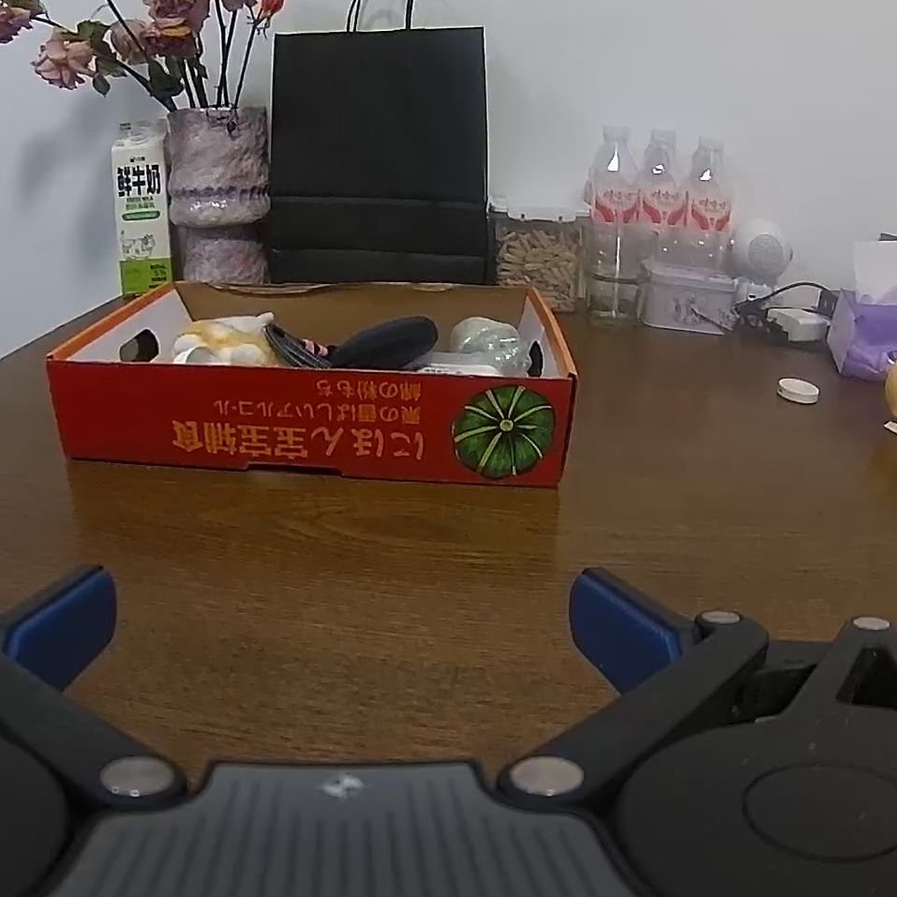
1. what depth is the plush toy at
Its depth is about 51.8 cm.
2. I'd like the distance from the camera to the box near (x=122, y=404).
42.4 cm or so.
3. width of the dark green pumpkin?
I'd estimate 6.0 cm.
4. i need the depth for the dark green pumpkin
Roughly 39.4 cm.
